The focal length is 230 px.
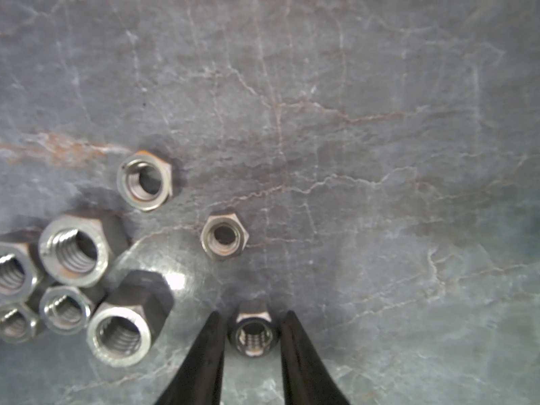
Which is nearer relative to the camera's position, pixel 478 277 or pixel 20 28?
pixel 20 28

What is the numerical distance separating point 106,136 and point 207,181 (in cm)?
3.9

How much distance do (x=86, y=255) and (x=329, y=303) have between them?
3.93 inches

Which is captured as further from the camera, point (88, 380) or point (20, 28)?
point (88, 380)

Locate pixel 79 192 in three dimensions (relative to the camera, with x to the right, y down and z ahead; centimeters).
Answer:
(-7.2, -0.3, 7.9)

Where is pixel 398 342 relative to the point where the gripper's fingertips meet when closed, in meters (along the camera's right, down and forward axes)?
(0.064, 0.008, 0.010)

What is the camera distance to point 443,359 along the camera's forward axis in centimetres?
11.0

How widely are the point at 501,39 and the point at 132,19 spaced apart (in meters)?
0.129

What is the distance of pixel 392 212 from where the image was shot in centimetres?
9.4

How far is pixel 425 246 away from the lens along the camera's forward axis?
3.88 inches

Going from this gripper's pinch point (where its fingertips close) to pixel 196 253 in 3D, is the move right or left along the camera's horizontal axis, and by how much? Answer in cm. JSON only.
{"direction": "left", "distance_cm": 2.1}

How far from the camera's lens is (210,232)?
0.270 ft

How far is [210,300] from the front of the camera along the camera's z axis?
9.2cm

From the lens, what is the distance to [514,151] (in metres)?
0.095

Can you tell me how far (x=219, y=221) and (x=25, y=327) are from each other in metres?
0.087

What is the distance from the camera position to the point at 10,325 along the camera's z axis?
81 mm

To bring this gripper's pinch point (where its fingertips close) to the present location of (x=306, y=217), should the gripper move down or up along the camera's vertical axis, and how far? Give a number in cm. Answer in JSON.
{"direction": "up", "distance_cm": 4.3}

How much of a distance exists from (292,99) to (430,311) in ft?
0.332

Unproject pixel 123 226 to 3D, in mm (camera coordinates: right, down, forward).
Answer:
(-57, 9, 83)

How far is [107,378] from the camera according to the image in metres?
0.093

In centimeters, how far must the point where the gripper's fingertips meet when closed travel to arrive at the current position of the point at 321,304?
3.1

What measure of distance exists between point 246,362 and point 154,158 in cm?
8.8

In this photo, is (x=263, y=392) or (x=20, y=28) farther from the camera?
(x=263, y=392)

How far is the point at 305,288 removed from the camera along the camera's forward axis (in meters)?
0.096

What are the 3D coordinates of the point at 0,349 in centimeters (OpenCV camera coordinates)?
(-11.3, 5.7, 8.6)
